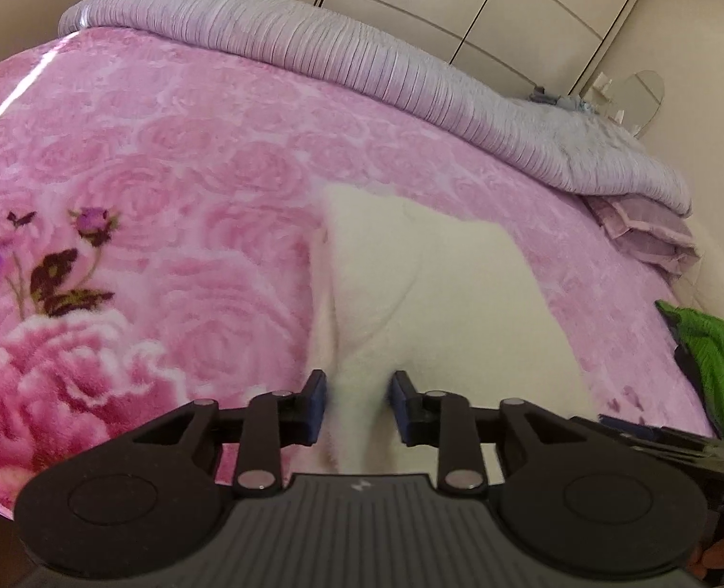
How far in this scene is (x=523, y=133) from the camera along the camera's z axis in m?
0.74

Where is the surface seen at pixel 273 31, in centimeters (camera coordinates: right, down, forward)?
(-18.7, -55.8, 59.0)

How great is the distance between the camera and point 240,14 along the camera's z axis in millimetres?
565

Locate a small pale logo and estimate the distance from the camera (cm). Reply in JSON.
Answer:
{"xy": [359, 486], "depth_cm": 6.1}

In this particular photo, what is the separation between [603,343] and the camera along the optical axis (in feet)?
1.38

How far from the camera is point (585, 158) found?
2.576 ft

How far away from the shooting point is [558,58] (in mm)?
1487

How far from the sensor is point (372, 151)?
500 mm

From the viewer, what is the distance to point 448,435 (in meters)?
0.08

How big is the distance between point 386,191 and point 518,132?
0.53m

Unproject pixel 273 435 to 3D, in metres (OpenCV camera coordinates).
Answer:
(-0.021, 0.034, 0.079)

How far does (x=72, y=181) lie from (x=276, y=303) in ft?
0.73

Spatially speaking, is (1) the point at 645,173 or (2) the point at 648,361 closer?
(2) the point at 648,361

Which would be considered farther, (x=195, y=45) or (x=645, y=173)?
(x=645, y=173)

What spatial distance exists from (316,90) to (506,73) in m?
1.61

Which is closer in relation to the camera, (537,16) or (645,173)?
(645,173)

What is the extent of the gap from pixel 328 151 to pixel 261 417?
1.389 ft

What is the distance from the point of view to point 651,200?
0.79 metres
